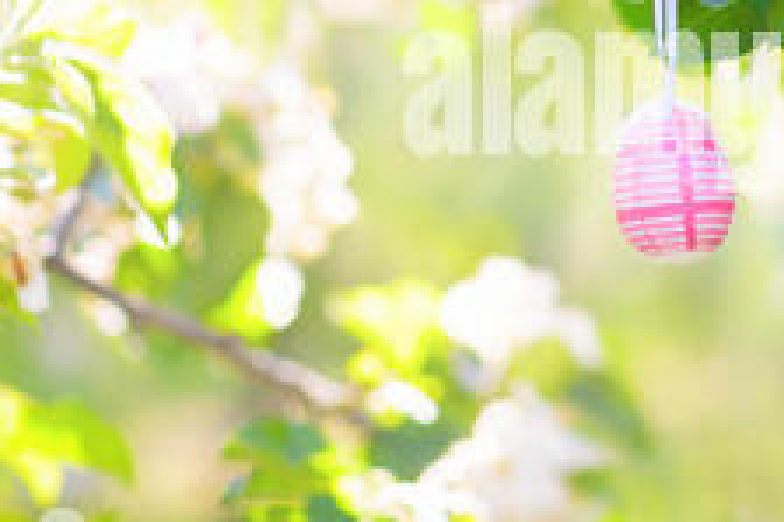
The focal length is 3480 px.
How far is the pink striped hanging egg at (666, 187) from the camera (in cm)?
106.5
